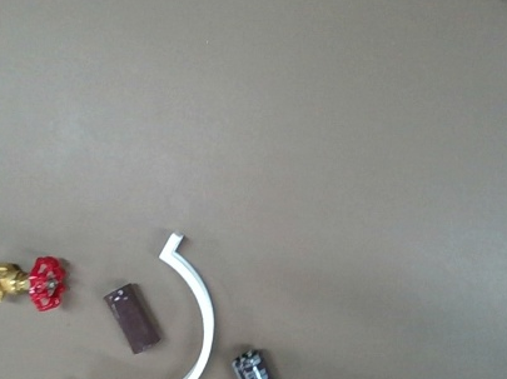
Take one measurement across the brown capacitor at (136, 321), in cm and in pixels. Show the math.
Physical span: about 6.0 cm
Endpoints: (118, 289), (150, 346)
Span in the image = sqrt((150 - 118)^2 + (346 - 289)^2) = 65 px
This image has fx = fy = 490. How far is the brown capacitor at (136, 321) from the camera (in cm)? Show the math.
Depth = focal length * physical span / span in the image = 490 * 6.0 / 65 = 45.2 cm
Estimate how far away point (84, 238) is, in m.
0.472
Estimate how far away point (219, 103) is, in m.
0.445
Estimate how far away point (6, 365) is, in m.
0.492
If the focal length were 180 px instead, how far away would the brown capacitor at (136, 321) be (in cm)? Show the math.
Depth = focal length * physical span / span in the image = 180 * 6.0 / 65 = 16.6 cm
